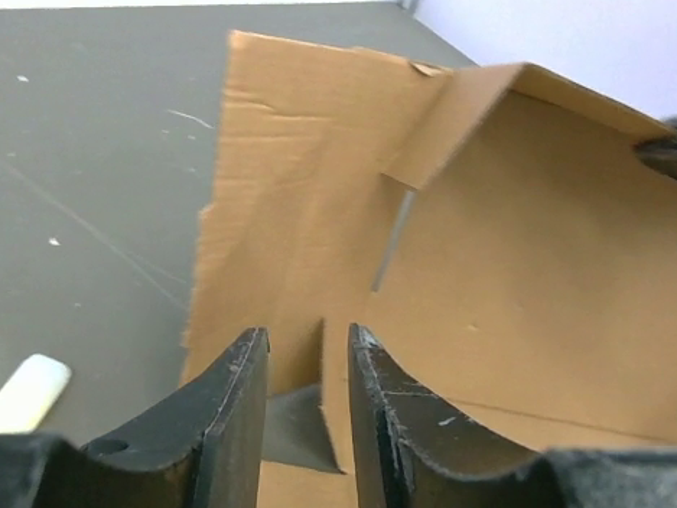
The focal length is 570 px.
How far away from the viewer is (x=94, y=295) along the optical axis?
318 millimetres

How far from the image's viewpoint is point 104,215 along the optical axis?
364 mm

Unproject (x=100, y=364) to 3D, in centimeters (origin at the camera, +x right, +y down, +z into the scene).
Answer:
(-12.6, 5.8, 28.9)

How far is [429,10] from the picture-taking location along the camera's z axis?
87.1 centimetres

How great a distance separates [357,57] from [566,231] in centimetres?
15.7

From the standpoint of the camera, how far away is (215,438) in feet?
0.248

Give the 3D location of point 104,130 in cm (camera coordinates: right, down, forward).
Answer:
(-18.1, -9.6, 42.6)

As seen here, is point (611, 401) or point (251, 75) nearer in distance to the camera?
point (251, 75)

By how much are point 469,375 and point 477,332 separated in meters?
0.029

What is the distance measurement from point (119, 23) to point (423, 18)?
1.634 feet

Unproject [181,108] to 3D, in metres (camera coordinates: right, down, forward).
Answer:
(-0.136, -0.124, 0.479)

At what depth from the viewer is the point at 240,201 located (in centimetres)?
21.3

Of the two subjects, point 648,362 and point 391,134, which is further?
point 648,362

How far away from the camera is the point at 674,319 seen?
342mm

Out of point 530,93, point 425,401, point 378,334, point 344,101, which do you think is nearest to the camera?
point 425,401

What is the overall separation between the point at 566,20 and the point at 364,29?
25.0 centimetres

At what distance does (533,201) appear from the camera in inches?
11.66

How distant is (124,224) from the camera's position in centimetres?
36.5

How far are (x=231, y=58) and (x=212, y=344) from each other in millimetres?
119

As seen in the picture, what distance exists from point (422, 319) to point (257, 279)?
0.113 metres

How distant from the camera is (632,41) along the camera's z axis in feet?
2.203

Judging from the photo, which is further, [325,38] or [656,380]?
[325,38]

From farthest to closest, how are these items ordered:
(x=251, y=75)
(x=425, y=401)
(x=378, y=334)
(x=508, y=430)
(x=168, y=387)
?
(x=508, y=430) > (x=378, y=334) > (x=168, y=387) > (x=251, y=75) > (x=425, y=401)
